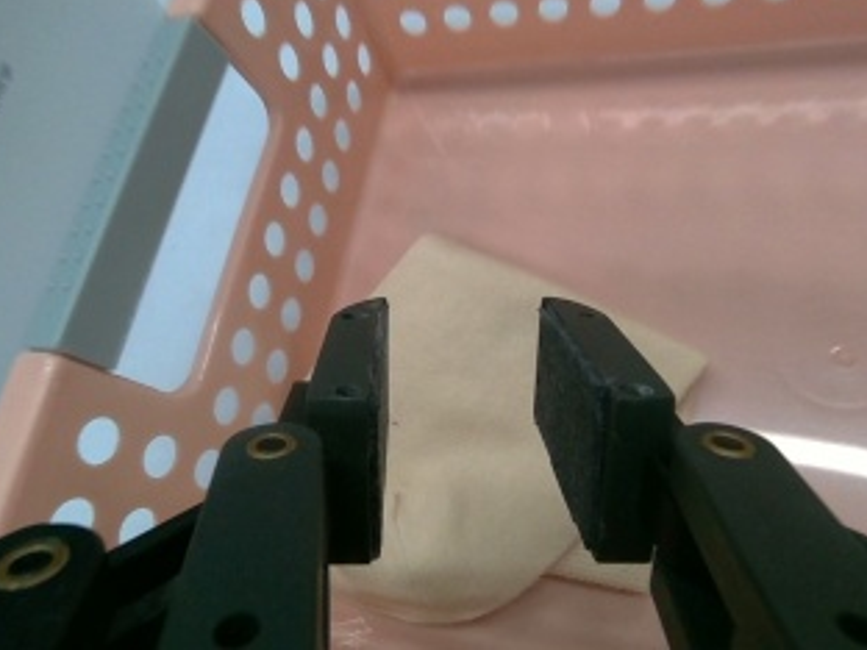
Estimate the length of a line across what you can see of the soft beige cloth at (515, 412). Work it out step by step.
Physical size ~ 8.6 cm
Edges: (484, 612), (536, 280)
Size in pixels = sqrt((536 - 484)**2 + (612 - 280)**2) = 336 px
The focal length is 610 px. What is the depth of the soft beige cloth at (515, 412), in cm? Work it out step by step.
Distance from the camera = focal length * physical size / size in pixels = 610 * 8.6 / 336 = 15.6 cm
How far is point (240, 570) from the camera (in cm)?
5.2
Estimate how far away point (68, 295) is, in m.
0.111
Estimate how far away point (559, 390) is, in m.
0.090
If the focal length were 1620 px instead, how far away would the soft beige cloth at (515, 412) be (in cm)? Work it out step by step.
Distance from the camera = focal length * physical size / size in pixels = 1620 * 8.6 / 336 = 41.5 cm
